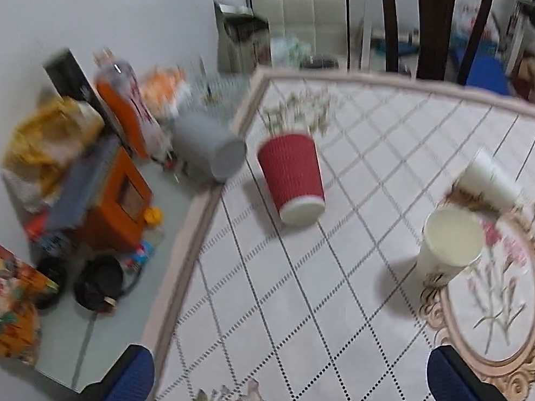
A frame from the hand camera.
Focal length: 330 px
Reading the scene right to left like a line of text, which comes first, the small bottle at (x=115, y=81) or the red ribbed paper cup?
the red ribbed paper cup
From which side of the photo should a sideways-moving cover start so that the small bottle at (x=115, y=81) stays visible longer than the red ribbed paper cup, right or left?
right
